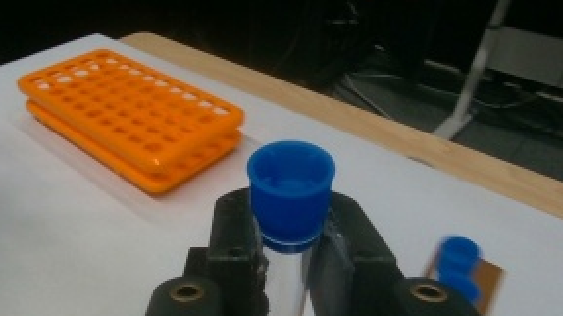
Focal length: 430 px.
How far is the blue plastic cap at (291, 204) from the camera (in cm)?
8.0
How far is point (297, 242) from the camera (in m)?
0.081
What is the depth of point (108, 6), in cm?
141.8
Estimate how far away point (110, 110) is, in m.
0.425
